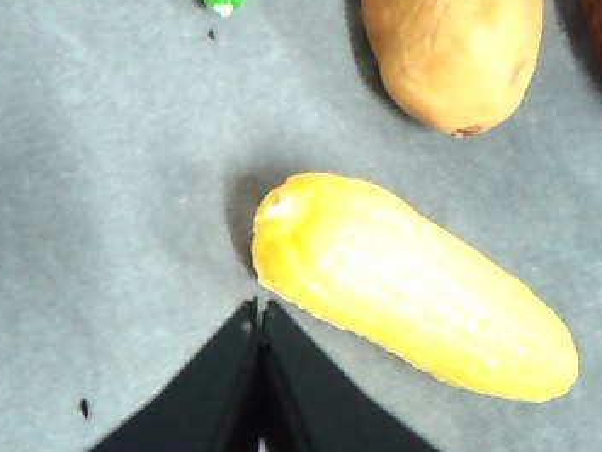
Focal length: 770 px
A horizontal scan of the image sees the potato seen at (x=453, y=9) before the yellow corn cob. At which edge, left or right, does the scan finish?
Left.
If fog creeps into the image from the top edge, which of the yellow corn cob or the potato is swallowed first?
The potato.
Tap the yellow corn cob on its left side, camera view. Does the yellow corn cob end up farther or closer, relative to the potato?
Closer.
